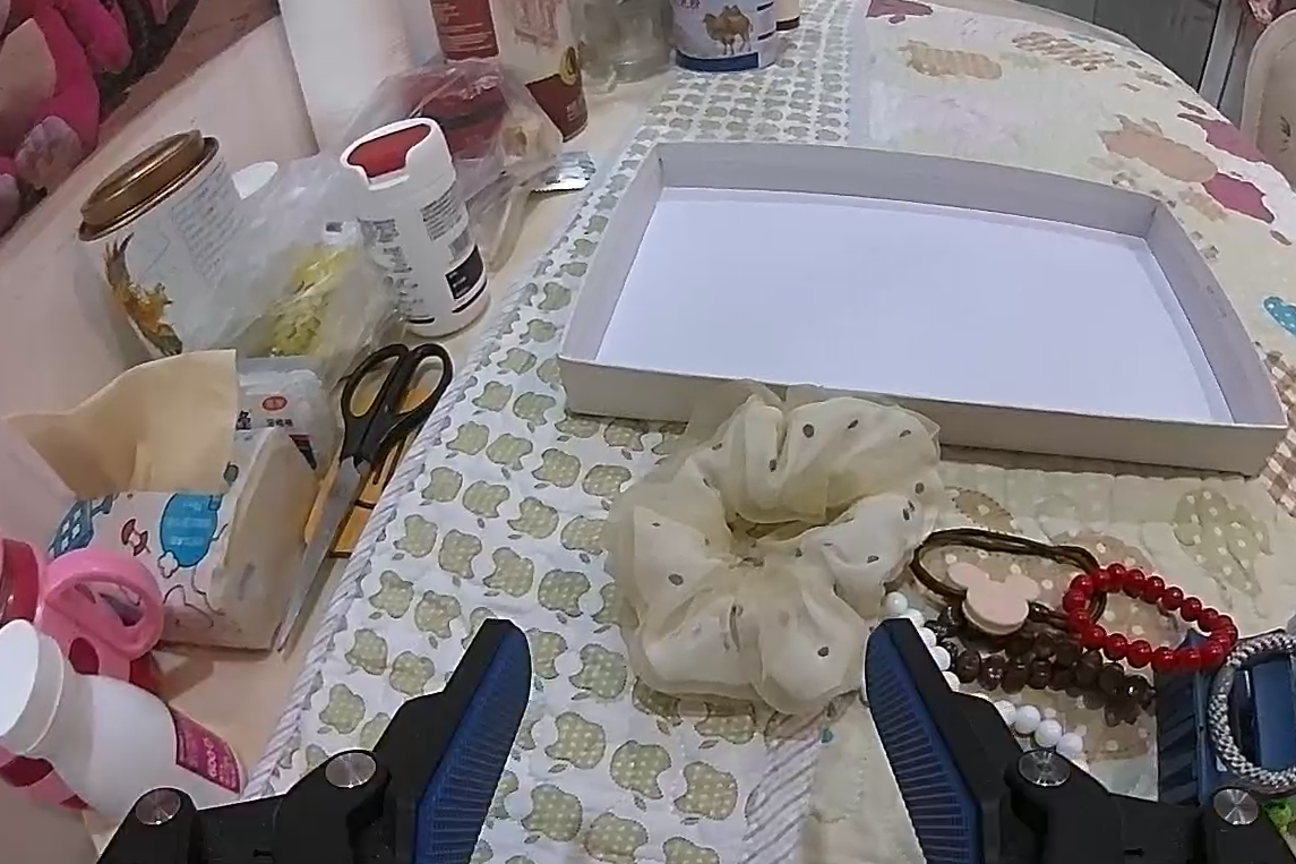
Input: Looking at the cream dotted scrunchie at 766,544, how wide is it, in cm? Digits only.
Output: 9.8
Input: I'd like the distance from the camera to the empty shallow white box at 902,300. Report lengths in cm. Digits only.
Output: 34.1
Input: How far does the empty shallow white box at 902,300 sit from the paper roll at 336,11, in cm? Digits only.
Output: 39.6
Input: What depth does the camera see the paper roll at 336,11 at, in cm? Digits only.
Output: 33.8
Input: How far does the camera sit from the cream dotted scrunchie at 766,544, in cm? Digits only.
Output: 22.4
